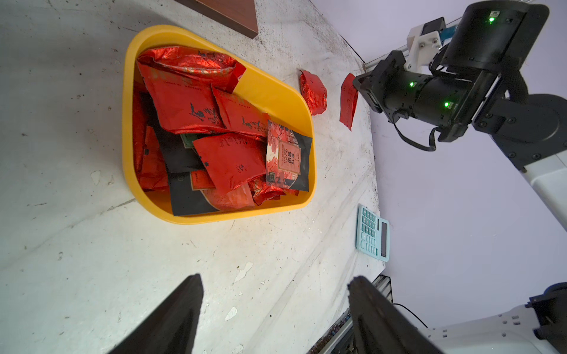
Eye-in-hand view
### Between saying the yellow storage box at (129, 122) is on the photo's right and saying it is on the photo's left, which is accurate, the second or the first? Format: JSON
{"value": "the second"}

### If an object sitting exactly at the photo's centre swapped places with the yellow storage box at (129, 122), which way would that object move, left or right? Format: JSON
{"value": "left"}

